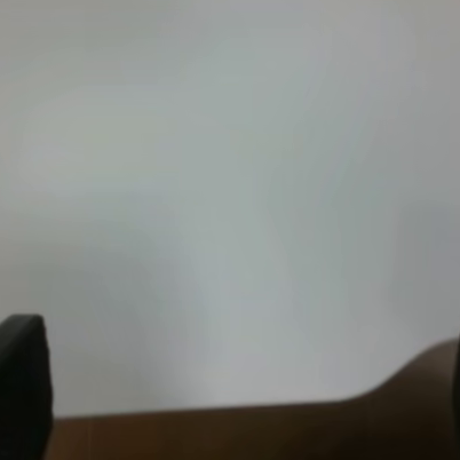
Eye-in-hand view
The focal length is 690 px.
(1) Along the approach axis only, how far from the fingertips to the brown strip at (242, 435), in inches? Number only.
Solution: 5.6
